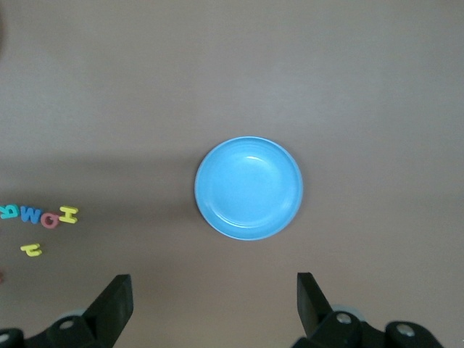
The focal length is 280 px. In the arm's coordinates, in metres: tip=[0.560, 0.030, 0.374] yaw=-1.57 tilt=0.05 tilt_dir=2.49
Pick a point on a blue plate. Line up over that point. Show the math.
Blue plate: at (249, 183)
Where the gripper would land: (232, 175)
Error right in the image: about 0.031 m
Error up in the image: about -0.016 m
Image right, in the arm's axes = (cos(yaw), sin(yaw)) = (cos(-1.57), sin(-1.57)) = (0.001, -1.000)
Image up, in the arm's axes = (-sin(yaw), cos(yaw)) = (1.000, 0.001)
Move = error right * image right + error up * image up = 0.031 * (0.001, -1.000) + (-0.016) * (1.000, 0.001) = (-0.016, -0.031) m
Target = tip + move = (0.560, 0.030) + (-0.016, -0.031) = (0.544, -0.001) m
Length of the move = sqrt((-0.016)^2 + (-0.031)^2) = 0.035 m
Already lined up (within 0.02 m)? 0.035 >= 0.02, so no
